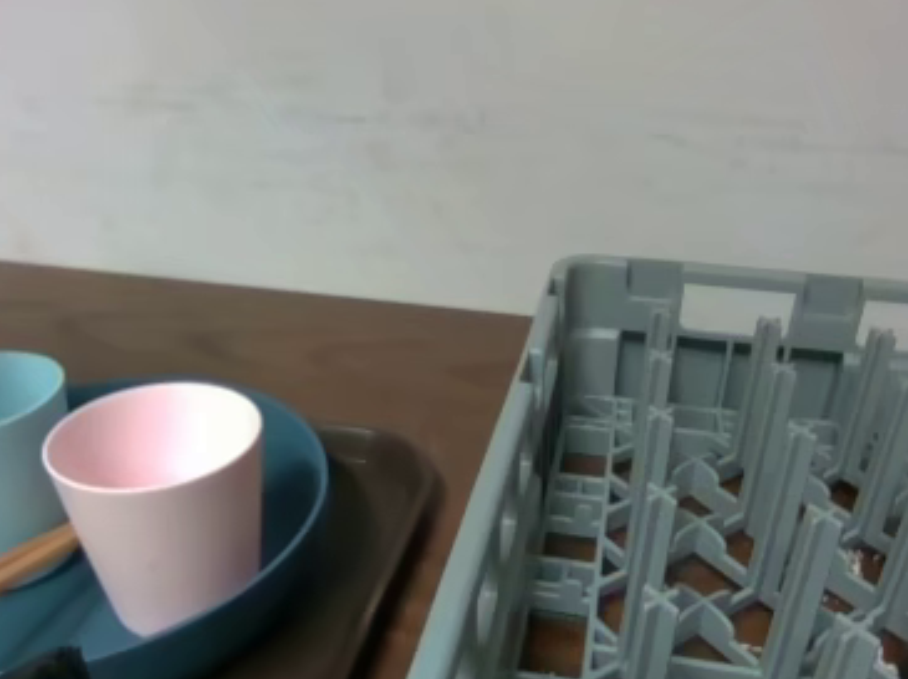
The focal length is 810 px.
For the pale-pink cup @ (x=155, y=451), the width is 6.8 cm.
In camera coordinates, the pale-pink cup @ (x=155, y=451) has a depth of 32.4 cm.
